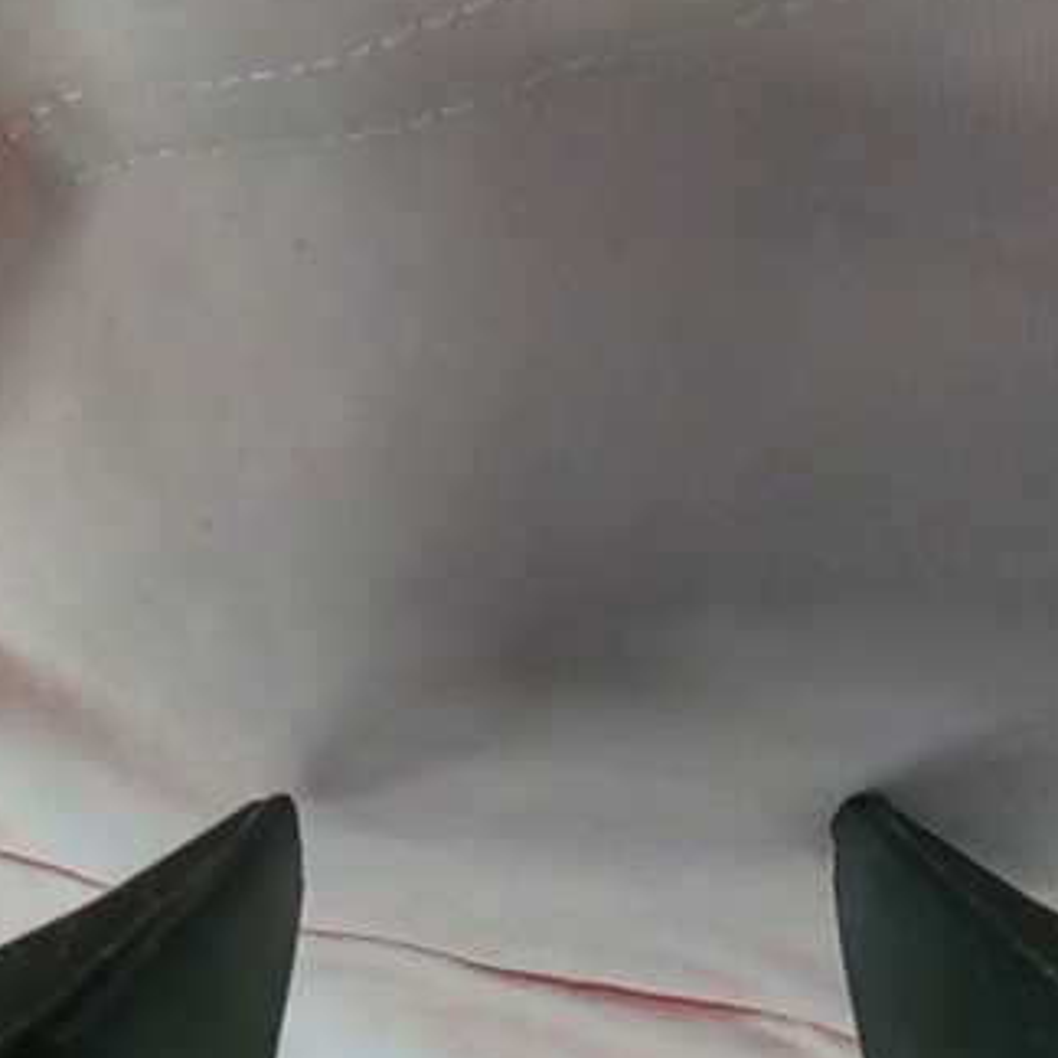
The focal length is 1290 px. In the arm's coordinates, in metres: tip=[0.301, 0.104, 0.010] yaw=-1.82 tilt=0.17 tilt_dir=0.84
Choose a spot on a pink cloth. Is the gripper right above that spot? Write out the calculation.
Pink cloth: at (592, 377)
Spot straight below the gripper: (571, 804)
Error right in the image ~ 0.001 m
Error up in the image ~ 0.059 m
Image right, in the arm's axes = (cos(yaw), sin(yaw)) = (cos(-1.82), sin(-1.82)) = (-0.247, -0.969)
Image up, in the arm's axes = (-sin(yaw), cos(yaw)) = (0.969, -0.247)
Move = error right * image right + error up * image up = 0.001 * (-0.247, -0.969) + 0.059 * (0.969, -0.247) = (0.057, -0.016) m
Target = tip + move = (0.301, 0.104) + (0.057, -0.016) = (0.358, 0.088) m
Distance to move = sqrt(0.057**2 + (-0.016)**2) = 0.059 m
Lined up (within 0.02 m)? 0.059 >= 0.02, so no
